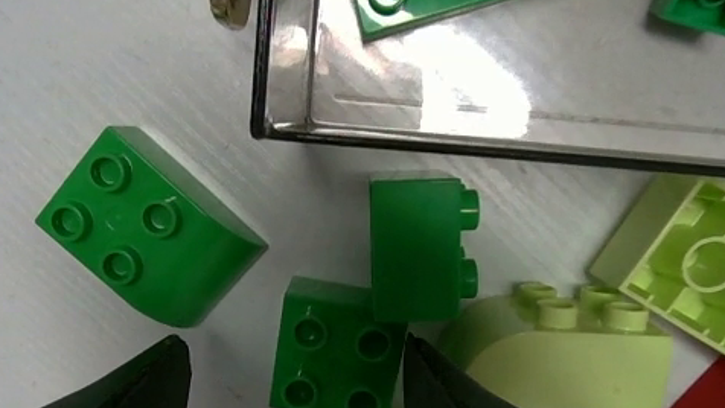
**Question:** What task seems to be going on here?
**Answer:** A gripper seems to be picking up building blocks, perhaps to put them in the container.

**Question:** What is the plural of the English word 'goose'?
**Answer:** Geese

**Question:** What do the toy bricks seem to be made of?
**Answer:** Hard plastic

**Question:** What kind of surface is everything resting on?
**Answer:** Things are resting on a pale, whitish-grey surface.

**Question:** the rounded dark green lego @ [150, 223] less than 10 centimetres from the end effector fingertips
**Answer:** Yep

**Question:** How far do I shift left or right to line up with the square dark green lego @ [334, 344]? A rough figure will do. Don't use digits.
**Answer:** One centimetre to the right

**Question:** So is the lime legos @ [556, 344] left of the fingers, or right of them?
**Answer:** Right

